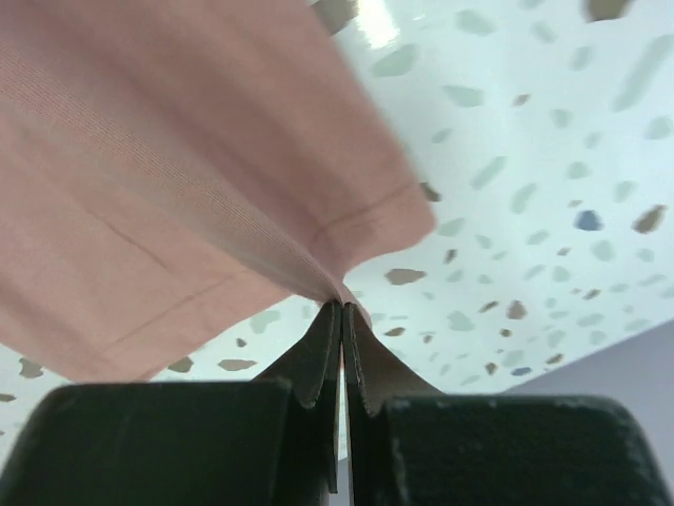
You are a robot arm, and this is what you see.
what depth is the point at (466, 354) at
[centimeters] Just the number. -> 29.2
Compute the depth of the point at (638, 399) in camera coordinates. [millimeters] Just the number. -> 325
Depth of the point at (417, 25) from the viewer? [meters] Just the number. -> 0.145
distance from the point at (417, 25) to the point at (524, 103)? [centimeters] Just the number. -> 5.8
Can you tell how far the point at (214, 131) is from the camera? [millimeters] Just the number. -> 157
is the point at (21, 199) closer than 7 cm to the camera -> No.
